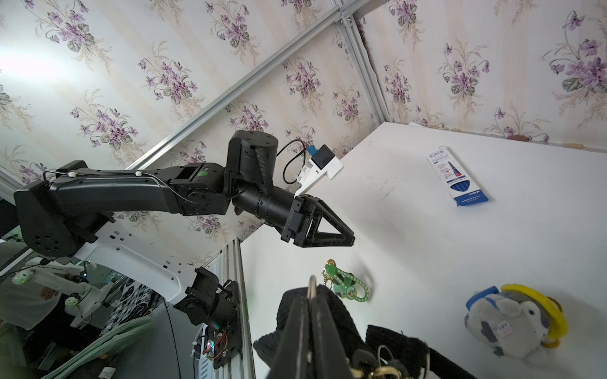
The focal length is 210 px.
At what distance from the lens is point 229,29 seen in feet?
2.002

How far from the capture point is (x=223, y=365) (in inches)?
17.79

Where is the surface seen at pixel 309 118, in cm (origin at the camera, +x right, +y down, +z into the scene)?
(1.4, -23.5, 77.5)

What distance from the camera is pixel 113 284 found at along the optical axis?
1.022 m

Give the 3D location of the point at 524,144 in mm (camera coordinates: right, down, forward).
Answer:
(446, -82, 432)

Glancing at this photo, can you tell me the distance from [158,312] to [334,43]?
1040 millimetres

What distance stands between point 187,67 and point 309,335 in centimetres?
73.0

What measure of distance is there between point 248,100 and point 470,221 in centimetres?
65.6

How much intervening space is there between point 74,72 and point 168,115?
210 millimetres

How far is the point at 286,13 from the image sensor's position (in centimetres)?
64.3

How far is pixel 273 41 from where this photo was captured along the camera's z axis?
2.153 feet

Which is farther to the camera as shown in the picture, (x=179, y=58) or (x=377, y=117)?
(x=377, y=117)

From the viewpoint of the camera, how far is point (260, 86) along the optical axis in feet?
2.258

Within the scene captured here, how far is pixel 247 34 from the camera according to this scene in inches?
24.71

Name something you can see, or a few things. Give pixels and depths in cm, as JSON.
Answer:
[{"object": "decoration", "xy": [346, 285], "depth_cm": 37.7}]

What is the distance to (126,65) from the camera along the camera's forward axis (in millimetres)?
559

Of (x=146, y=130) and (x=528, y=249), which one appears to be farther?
(x=146, y=130)

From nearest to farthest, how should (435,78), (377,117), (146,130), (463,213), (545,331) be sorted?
(545,331) < (463,213) < (435,78) < (146,130) < (377,117)
